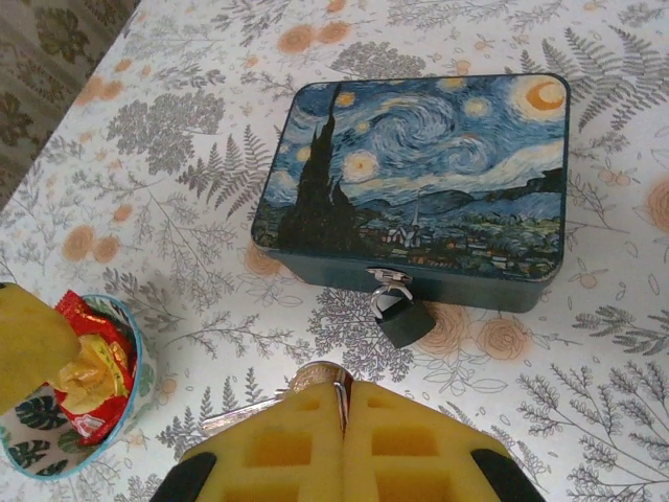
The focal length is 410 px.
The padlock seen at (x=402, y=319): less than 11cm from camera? no
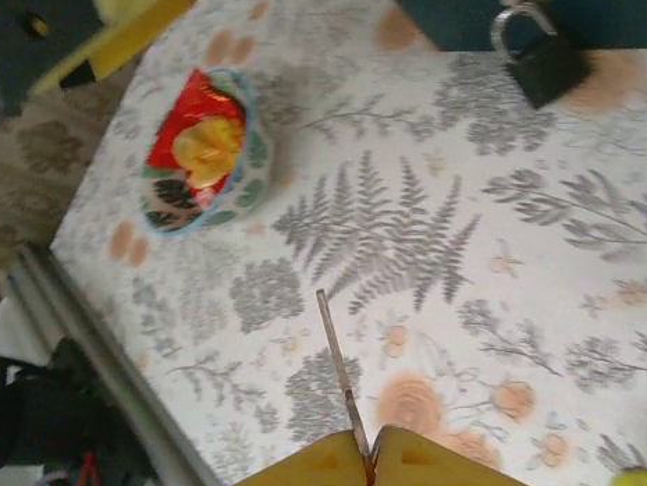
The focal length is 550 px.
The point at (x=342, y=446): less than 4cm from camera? no
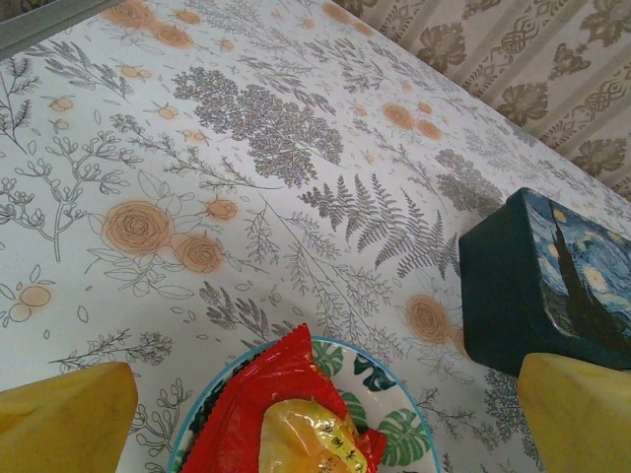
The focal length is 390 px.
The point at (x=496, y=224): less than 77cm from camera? yes
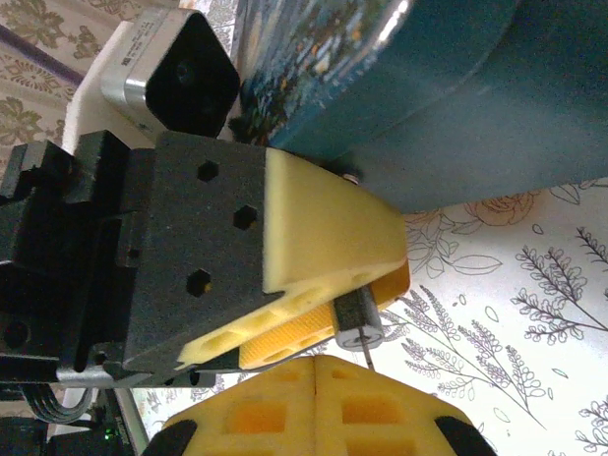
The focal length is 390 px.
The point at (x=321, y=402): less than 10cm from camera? yes
